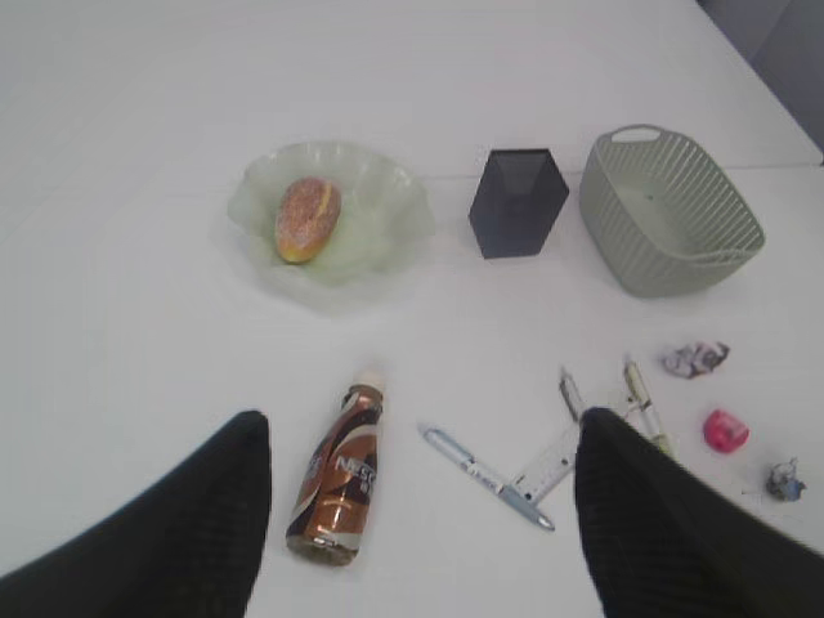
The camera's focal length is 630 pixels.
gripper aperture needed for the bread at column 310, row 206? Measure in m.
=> 0.058 meters
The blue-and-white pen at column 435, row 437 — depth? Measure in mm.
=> 589 millimeters
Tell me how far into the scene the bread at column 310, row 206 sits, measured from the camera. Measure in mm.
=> 667 millimeters
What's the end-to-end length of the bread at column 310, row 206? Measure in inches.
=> 3.9 inches
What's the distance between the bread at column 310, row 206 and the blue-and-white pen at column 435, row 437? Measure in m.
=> 0.270 meters
